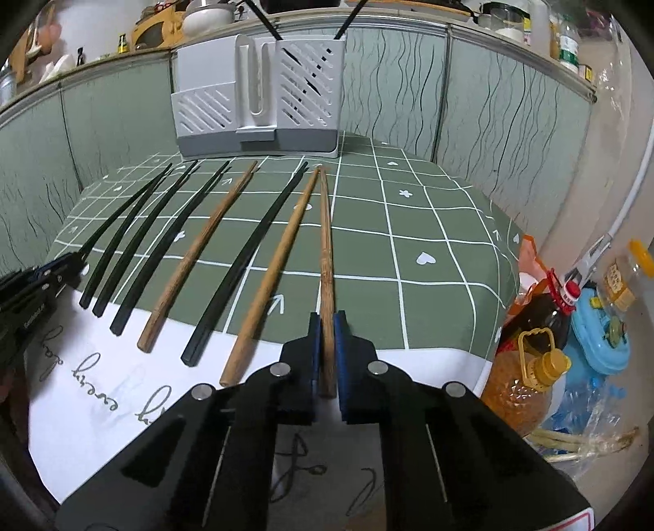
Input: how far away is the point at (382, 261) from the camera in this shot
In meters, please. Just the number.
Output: 0.17
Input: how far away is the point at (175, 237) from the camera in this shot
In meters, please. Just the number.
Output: 0.18
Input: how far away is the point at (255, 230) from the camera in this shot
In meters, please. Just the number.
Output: 0.18
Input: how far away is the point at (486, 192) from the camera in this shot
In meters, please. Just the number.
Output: 0.55
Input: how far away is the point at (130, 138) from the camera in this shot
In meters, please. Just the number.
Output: 0.57
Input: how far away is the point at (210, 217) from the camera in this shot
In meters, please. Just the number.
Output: 0.20
